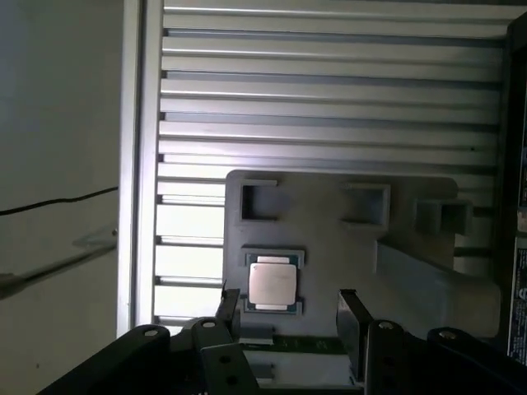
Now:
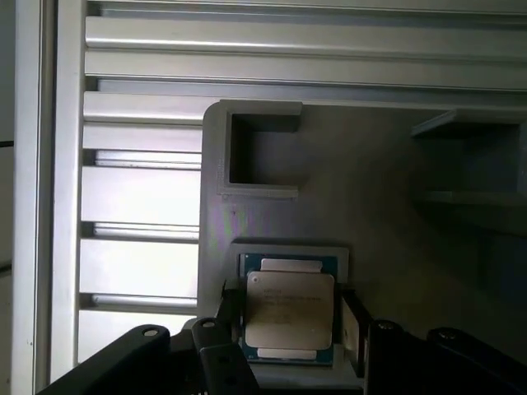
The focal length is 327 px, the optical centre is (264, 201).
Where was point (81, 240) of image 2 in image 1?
[156, 246]
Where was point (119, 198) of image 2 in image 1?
[177, 222]
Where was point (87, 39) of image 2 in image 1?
[160, 132]
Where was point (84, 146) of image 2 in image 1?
[158, 193]
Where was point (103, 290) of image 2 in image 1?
[168, 274]
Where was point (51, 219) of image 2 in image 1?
[138, 234]
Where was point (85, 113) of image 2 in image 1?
[158, 174]
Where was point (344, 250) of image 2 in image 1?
[301, 251]
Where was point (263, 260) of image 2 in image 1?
[258, 257]
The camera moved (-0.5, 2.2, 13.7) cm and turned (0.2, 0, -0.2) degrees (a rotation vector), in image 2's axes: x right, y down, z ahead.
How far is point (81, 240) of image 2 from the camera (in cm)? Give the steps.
In image 1: (156, 246)
Lens distortion: small
Corrected for the turn = (156, 246) rotated by (-0.2, 0, 0.2) degrees = (156, 247)
Shift in x = 156 − 81 = 75 px
Pixels from centre = 156 − 264 = -108 px
Depth = (focal length × move right − pixels from centre × move ahead) ÷ shift = (327 × (-0.5) − (-108) × 13.7) ÷ 75 = (-163.5 − (-1479.6)) ÷ 75 = 1316.1 ÷ 75 = 17.5 cm
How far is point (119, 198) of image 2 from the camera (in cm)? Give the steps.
In image 1: (177, 222)
Lens distortion: small
Corrected for the turn = (177, 222) rotated by (-0.2, 0, 0.2) degrees = (177, 223)
Shift in x = 177 − 119 = 58 px
Pixels from centre = 177 − 264 = -87 px
Depth = (focal length × move right − pixels from centre × move ahead) ÷ shift = (327 × (-0.5) − (-87) × 13.7) ÷ 58 = (-163.5 − (-1191.9)) ÷ 58 = 1028.4 ÷ 58 = 17.7 cm
